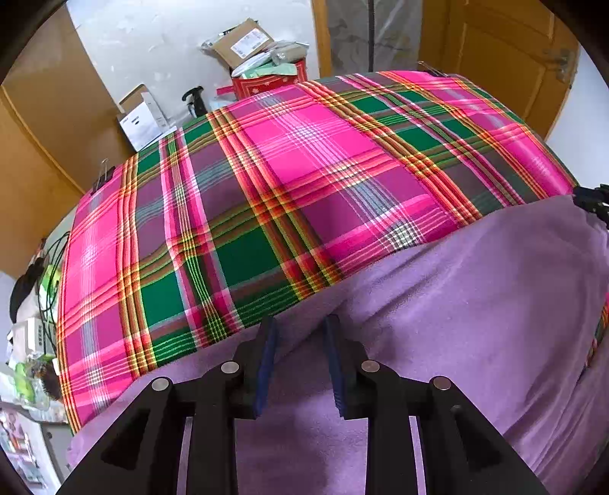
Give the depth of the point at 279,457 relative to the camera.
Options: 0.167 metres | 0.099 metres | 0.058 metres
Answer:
0.099 metres
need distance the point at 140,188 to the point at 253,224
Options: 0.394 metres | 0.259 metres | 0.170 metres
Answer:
0.170 metres
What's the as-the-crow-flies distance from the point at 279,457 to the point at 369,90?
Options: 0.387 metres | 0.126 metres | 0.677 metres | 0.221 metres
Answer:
0.387 metres
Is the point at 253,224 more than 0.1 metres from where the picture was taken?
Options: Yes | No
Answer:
Yes
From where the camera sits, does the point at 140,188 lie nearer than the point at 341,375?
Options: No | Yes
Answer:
No
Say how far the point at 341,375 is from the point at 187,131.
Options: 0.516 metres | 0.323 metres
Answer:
0.323 metres
